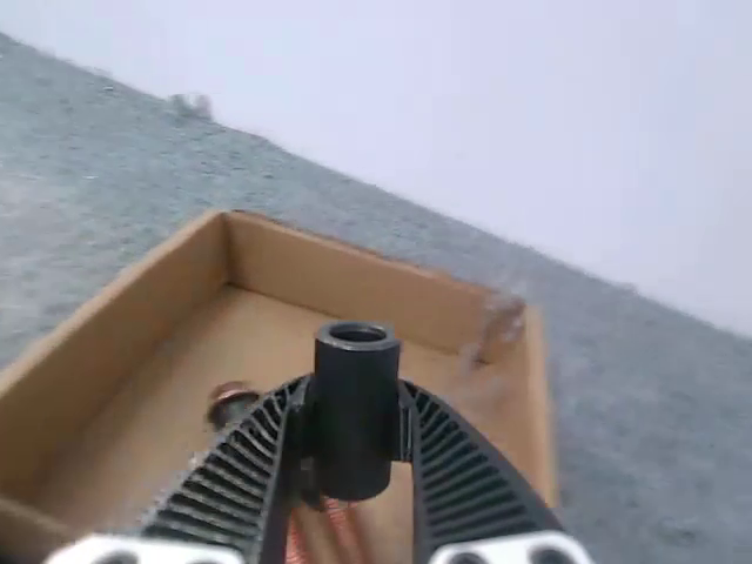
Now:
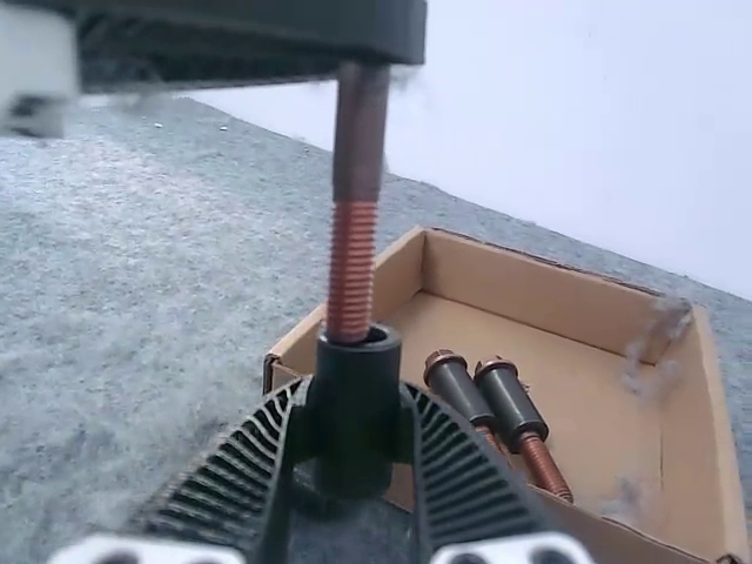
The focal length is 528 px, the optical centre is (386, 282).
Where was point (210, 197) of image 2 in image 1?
out of view
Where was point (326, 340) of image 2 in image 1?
moved
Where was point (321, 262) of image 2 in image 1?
[102, 247]
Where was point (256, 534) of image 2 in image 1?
on the gripper
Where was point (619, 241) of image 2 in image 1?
[466, 209]
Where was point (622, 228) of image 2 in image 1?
[468, 196]
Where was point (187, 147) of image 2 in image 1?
out of view
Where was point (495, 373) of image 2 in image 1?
hidden
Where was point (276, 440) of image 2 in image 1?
on the gripper
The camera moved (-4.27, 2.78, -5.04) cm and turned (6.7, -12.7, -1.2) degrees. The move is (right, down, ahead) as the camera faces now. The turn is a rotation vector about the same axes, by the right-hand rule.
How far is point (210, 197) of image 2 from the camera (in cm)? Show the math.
Match in image 1: out of view, so can't triangulate
Estimated depth ≈ 42.8 cm
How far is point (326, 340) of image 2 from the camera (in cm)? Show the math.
Match in image 1: it moved, so can't triangulate
Estimated depth ≈ 11.3 cm
